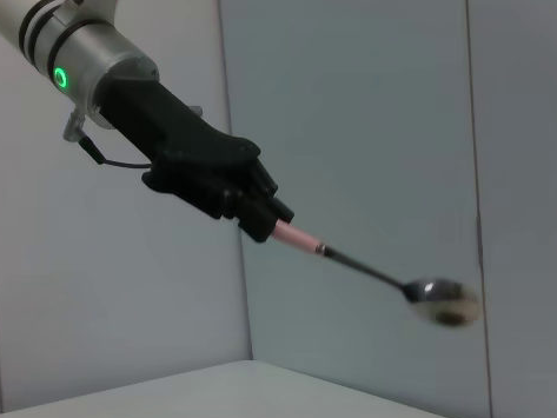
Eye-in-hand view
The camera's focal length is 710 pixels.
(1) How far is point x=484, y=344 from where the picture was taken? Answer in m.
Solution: 0.667
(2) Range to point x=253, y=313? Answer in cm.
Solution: 97.9
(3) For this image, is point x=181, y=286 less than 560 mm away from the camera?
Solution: no
